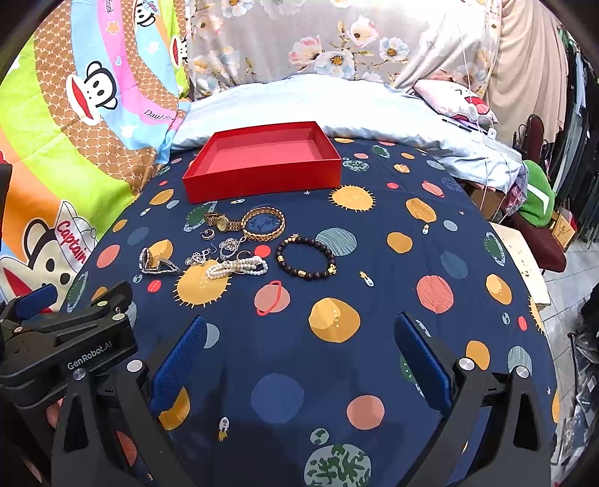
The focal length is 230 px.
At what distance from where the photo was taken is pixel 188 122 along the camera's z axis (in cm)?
59.2

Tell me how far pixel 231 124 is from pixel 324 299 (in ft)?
1.749

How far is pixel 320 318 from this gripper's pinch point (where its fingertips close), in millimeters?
82

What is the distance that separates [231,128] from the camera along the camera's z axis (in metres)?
0.510

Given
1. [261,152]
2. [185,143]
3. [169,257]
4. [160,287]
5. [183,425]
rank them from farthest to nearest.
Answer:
[185,143]
[261,152]
[169,257]
[160,287]
[183,425]

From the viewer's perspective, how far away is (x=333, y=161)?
1.034 feet

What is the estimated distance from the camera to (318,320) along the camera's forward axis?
0.204 meters

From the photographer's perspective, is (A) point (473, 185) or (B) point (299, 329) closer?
(B) point (299, 329)

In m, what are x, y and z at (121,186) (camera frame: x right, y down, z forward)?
(-0.365, -0.134, 0.355)

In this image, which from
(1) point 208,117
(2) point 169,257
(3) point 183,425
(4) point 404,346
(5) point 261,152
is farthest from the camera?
(1) point 208,117

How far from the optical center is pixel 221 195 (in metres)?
0.334

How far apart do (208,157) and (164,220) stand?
0.184 metres

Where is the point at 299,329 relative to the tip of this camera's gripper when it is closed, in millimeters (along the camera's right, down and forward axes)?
(-2, 32, 70)

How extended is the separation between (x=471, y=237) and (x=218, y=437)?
0.385 m

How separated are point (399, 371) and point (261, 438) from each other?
12.6 centimetres

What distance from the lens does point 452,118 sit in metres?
0.784

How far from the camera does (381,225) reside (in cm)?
29.2

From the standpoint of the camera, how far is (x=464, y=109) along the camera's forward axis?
0.727m

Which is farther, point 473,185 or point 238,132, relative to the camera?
point 473,185

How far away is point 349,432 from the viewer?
0.442 feet

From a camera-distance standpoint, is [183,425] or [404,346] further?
[183,425]

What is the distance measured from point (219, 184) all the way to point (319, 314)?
0.237m

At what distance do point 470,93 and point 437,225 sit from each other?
107.5cm

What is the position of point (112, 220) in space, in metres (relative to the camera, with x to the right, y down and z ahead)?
(-0.361, -0.061, 0.333)

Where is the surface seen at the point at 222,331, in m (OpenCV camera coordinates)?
(-0.072, 0.073, 0.197)

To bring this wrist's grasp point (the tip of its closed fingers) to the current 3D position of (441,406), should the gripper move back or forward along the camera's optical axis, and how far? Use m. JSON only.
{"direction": "back", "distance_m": 0.073}

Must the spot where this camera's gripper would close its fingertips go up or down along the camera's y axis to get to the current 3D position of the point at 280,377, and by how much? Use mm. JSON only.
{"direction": "down", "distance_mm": 65}
